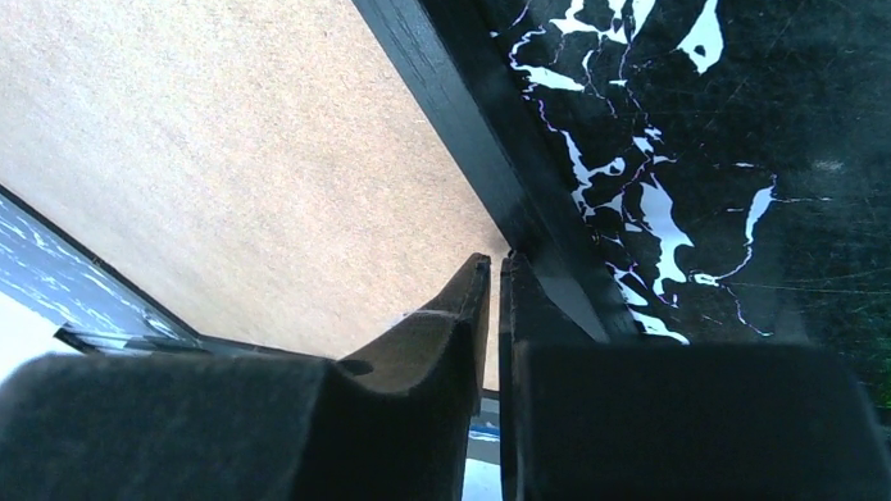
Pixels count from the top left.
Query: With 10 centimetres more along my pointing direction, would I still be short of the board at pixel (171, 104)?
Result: no
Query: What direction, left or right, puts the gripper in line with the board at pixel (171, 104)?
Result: left
